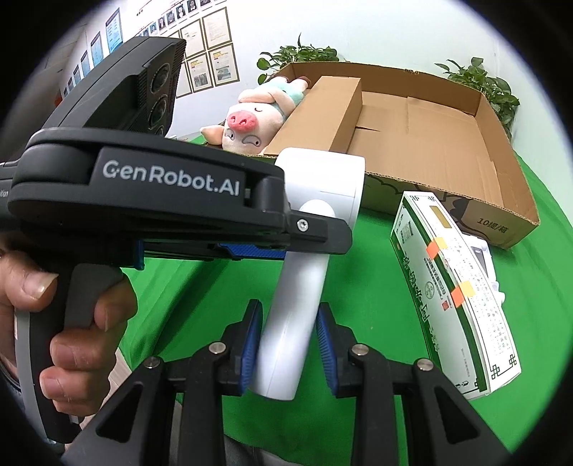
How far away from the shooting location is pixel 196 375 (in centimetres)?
6.0

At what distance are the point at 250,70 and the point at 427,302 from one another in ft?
4.909

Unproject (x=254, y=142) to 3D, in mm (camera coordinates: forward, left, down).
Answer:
(250, 44, -129)

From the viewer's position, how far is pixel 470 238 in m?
0.175

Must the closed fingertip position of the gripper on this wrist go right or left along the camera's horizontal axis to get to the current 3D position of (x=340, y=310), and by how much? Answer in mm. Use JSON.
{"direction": "right", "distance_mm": 40}

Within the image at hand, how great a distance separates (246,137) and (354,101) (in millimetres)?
183

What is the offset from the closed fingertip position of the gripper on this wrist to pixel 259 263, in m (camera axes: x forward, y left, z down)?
(0.087, 0.032, -0.020)

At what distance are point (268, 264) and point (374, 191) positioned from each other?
0.131m

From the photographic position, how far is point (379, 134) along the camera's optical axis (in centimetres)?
29.4

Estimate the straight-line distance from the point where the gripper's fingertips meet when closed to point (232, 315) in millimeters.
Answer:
78

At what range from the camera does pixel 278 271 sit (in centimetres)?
20.7

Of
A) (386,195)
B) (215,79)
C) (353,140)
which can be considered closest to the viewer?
(386,195)

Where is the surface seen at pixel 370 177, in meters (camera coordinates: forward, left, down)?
(0.195, -0.077, -0.066)

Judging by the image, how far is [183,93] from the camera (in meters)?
1.286

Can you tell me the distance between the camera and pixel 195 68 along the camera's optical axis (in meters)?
1.099

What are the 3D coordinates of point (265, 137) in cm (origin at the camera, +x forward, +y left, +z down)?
(24.9, 3.1, -13.6)

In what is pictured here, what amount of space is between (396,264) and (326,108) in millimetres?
226

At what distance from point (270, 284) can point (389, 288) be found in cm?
10.8

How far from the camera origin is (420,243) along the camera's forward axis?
0.145m

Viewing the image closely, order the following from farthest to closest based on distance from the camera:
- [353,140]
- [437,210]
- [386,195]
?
[353,140] > [386,195] > [437,210]

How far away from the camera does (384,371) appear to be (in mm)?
62

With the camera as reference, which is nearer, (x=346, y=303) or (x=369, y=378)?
(x=369, y=378)

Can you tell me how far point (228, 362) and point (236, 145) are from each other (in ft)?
0.825

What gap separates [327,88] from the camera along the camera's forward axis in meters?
0.292

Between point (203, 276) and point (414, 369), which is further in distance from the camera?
point (203, 276)

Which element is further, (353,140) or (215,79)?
(215,79)

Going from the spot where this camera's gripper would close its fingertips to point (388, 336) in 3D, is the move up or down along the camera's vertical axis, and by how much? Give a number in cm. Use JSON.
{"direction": "down", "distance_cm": 3.5}
